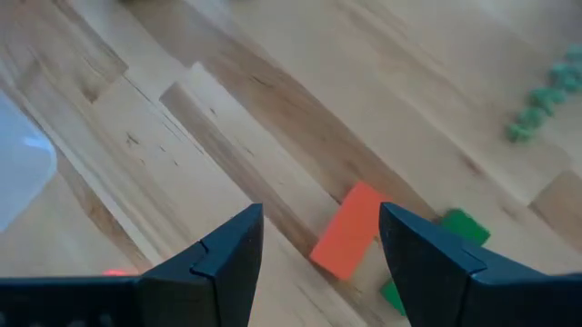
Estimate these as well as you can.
Depth-wise, of point (411, 218) and the green block seen at (464, 228), the nearer is point (411, 218).
The Euclidean distance from point (538, 36) to point (411, 218) measures 9 inches.
Of the two, the red-orange bar seen at (347, 230) and point (108, 81), the farther is point (108, 81).
By my estimate, point (41, 189) is 9 inches from the camera.
Between point (478, 256) and point (134, 131), the nearer to the camera turns out to be point (478, 256).
